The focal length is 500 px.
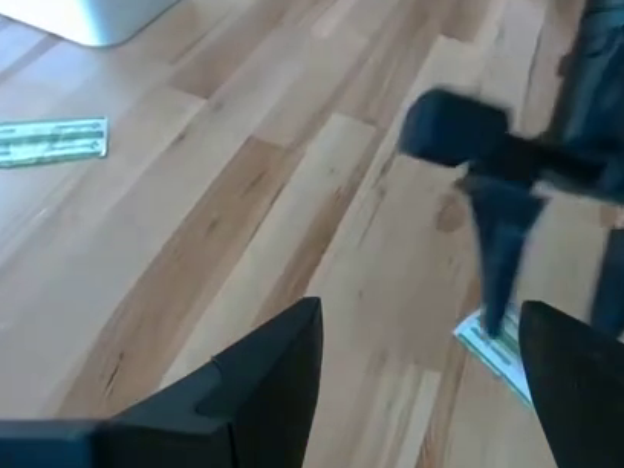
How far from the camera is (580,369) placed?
7.5 cm

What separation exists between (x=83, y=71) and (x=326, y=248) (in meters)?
0.239

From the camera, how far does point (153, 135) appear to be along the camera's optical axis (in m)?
0.359

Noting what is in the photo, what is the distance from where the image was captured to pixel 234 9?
45.2cm

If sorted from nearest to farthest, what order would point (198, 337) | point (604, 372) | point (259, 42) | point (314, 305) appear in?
point (604, 372)
point (314, 305)
point (198, 337)
point (259, 42)

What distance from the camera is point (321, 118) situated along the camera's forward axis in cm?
37.3

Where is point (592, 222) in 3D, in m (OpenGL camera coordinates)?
(0.194, 0.008, -0.319)

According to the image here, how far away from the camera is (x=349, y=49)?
424 millimetres

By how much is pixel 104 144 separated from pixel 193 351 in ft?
0.543

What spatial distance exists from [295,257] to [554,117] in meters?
0.163

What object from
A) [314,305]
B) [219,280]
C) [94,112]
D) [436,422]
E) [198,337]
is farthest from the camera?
[94,112]

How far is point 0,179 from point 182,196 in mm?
109

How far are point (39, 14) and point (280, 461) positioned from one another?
436 mm

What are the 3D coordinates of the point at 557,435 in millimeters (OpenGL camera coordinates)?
(44, -36, -83)

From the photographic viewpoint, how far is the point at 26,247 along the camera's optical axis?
0.999 feet

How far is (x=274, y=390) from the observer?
72 millimetres

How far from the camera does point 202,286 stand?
0.948 ft

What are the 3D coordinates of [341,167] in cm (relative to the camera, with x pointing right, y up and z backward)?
(2.1, 4.6, -34.4)

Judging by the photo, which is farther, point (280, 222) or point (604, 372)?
point (280, 222)

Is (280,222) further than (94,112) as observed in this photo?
No

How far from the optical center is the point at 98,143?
13.91 inches

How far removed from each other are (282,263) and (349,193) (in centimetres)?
7.0

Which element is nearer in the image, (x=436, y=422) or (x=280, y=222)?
(x=436, y=422)
